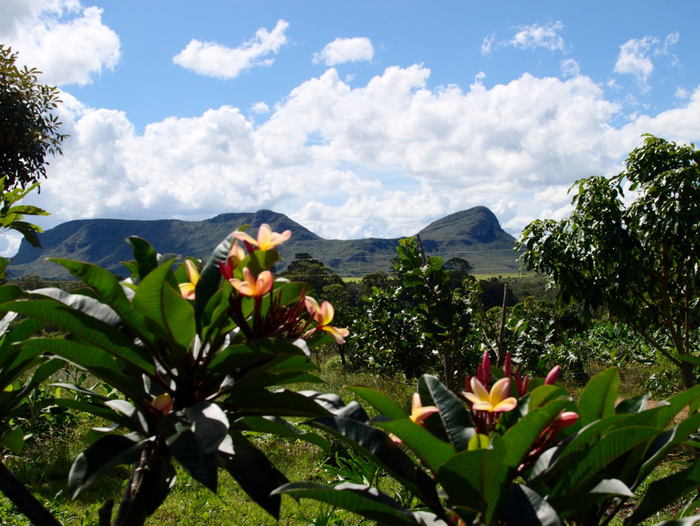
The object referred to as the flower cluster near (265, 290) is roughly 27.8 cm long.
